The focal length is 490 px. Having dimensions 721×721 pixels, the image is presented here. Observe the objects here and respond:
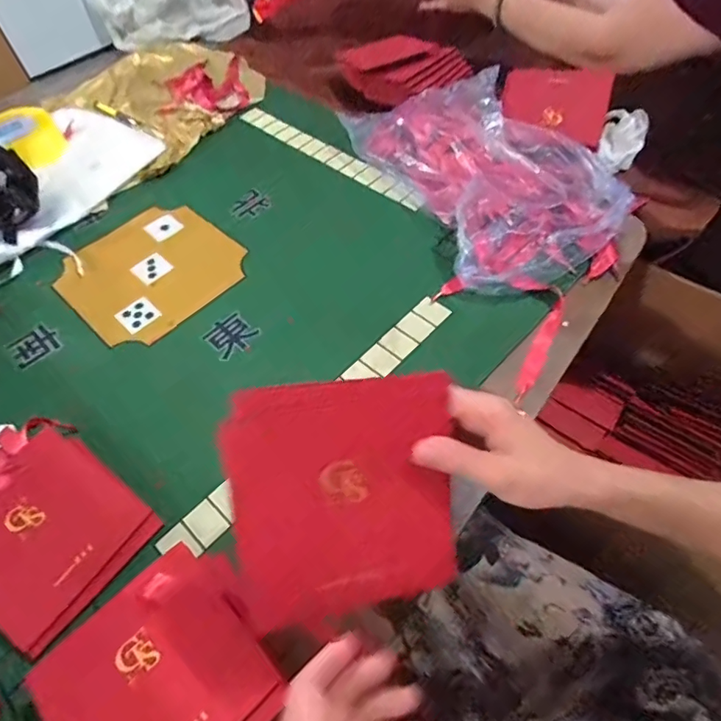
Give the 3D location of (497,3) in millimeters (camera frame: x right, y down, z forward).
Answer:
(242, -631, 863)

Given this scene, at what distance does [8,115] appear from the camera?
0.797m

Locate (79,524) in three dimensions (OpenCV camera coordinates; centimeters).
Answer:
(-26.5, 15.4, 45.9)

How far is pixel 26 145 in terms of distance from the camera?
2.523 feet

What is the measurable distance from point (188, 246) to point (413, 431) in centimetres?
50.2

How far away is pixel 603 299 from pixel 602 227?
8.6 cm

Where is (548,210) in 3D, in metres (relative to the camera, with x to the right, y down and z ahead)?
(0.221, -0.176, 0.574)

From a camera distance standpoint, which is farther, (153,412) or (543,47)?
(543,47)

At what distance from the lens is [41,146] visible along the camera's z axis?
776mm

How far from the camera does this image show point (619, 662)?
1.530ft

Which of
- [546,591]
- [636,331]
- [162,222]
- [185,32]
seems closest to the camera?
[546,591]

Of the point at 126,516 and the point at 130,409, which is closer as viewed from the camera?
the point at 126,516

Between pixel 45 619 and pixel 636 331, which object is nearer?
pixel 45 619

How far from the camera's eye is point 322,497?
0.307m

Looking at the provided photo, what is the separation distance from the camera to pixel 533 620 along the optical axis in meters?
0.507

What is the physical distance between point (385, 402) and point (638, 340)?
26.62 inches

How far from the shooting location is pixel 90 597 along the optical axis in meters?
0.438

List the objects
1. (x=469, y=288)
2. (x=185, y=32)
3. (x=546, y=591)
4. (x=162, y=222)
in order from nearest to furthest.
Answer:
(x=546, y=591) < (x=469, y=288) < (x=162, y=222) < (x=185, y=32)

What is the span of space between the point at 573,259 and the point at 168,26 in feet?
7.117

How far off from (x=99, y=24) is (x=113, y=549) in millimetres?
2370

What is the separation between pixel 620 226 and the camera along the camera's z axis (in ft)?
1.974

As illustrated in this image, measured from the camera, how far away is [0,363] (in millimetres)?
580

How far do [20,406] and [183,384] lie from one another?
180 millimetres
